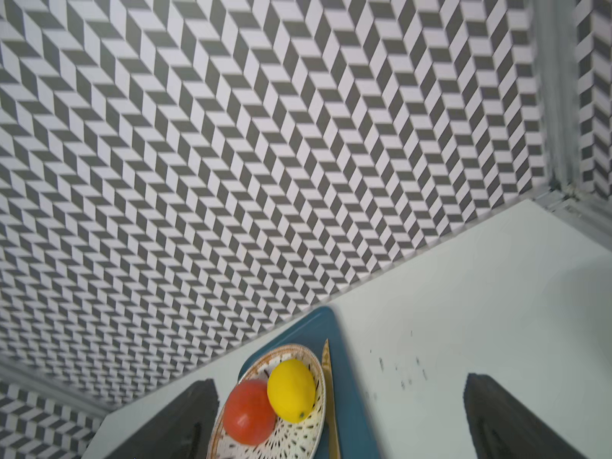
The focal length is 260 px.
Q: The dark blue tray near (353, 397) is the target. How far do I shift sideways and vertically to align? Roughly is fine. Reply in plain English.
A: The gripper is lined up with the dark blue tray near (353, 397) once it moves 6 cm to the right and 25 cm down.
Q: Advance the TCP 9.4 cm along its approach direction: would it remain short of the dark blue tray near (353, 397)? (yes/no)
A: yes
